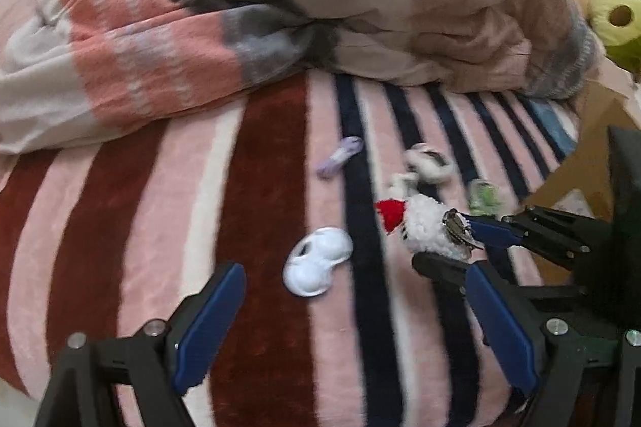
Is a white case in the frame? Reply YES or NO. YES.
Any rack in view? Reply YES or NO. NO.
